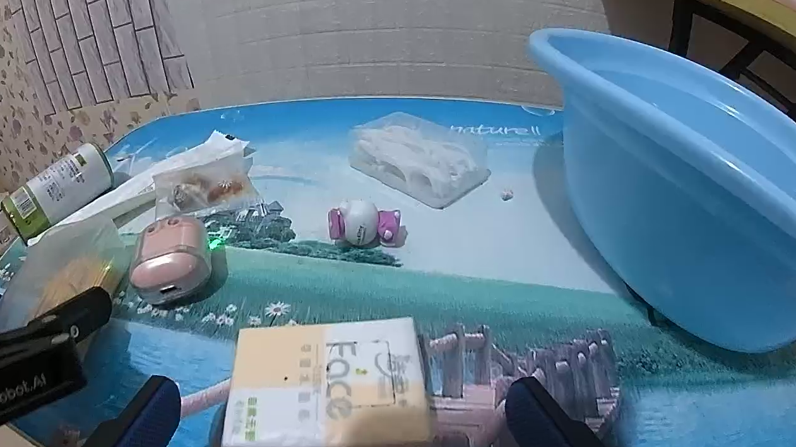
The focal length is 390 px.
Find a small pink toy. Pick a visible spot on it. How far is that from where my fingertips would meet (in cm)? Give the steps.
Where the fingertips would meet: at (345, 370), depth ~ 12.9 cm
Small pink toy: at (357, 220), depth ~ 17.9 cm
Ahead = object depth - fingertip depth = 17.9 - 12.9 = 5.0 cm
Right of the fingertips ~ 0.6 cm
Down from the fingertips ~ -5.7 cm
Distance = sqrt(ahead**2 + right**2 + down**2) = sqrt(5.0**2 + 0.6**2 + (-5.7)**2) = 7.6 cm
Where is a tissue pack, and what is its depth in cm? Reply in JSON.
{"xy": [339, 391], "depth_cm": 11.3}
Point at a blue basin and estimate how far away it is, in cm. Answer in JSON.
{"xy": [648, 138], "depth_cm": 8.9}
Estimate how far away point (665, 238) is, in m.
0.107
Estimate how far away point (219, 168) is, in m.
0.252
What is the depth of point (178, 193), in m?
0.238
